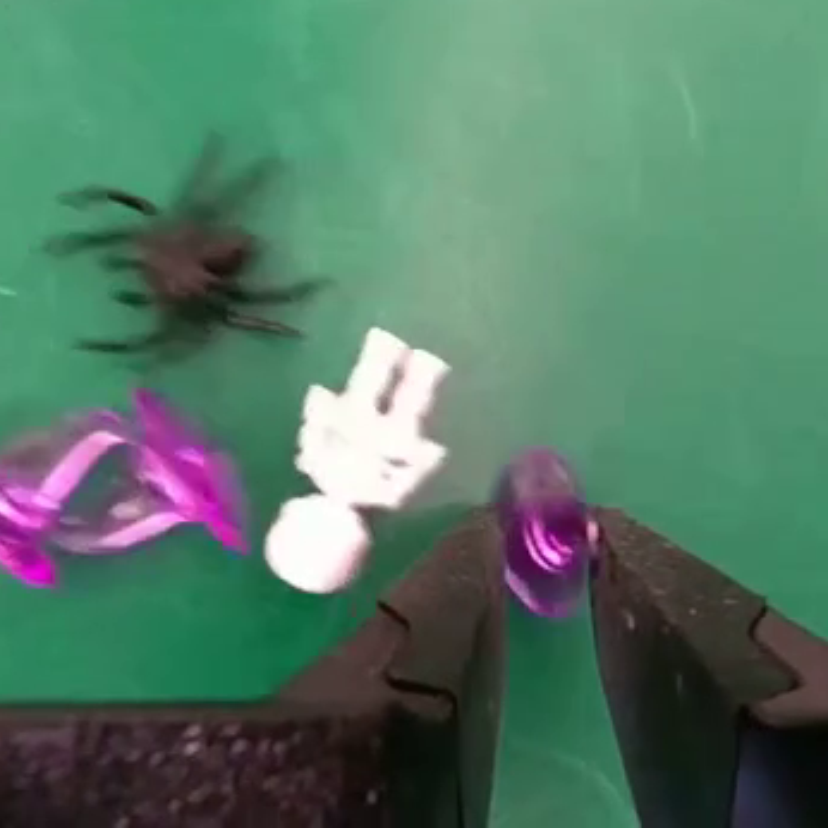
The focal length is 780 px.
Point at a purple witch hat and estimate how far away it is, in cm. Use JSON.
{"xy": [65, 484], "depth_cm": 10.0}
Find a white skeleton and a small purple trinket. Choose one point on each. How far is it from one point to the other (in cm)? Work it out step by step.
White skeleton: pixel (357, 453), depth ≈ 10.4 cm
Small purple trinket: pixel (542, 525), depth ≈ 11.4 cm
Difference across the image ≈ 2.8 cm
Depth difference = 11.4 - 10.4 = 1.0 cm
Distance = √(difference across the image² + depth difference²) = √(2.8² + 1.0²) = 3.0 cm
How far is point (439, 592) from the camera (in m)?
0.077
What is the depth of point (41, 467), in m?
0.099
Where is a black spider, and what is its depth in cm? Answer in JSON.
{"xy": [187, 264], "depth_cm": 10.6}
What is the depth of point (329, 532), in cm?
10.3
